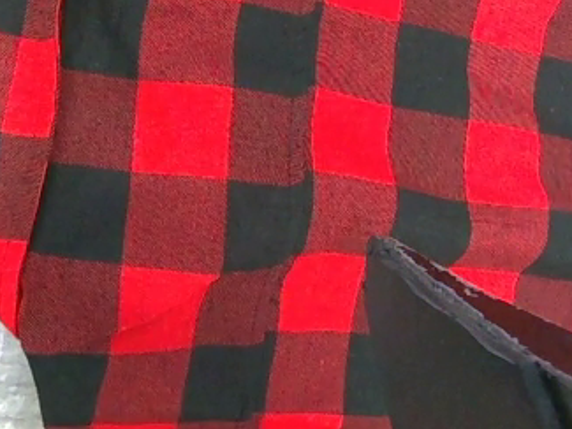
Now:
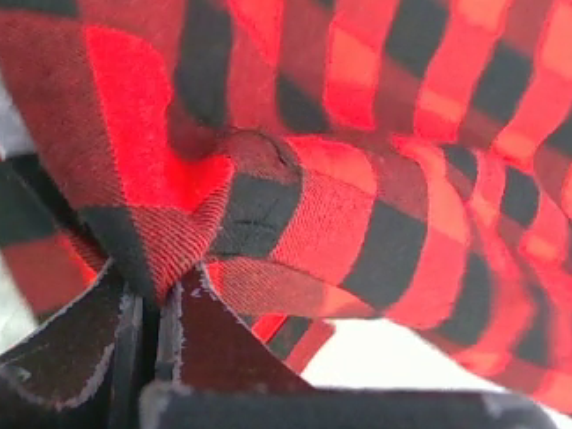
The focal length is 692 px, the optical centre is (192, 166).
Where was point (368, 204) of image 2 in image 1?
out of view
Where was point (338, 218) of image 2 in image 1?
out of view
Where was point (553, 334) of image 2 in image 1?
out of view
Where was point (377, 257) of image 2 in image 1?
out of view
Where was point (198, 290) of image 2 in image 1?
on the gripper
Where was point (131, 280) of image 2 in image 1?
on the gripper
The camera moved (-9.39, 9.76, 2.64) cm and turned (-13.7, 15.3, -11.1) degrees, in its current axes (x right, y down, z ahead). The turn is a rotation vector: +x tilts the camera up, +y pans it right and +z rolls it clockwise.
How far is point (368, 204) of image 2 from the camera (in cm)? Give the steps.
In image 1: out of view, so can't triangulate
Estimated depth ≈ 22.4 cm
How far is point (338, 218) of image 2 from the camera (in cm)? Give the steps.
In image 1: out of view, so can't triangulate
Estimated depth ≈ 21.4 cm
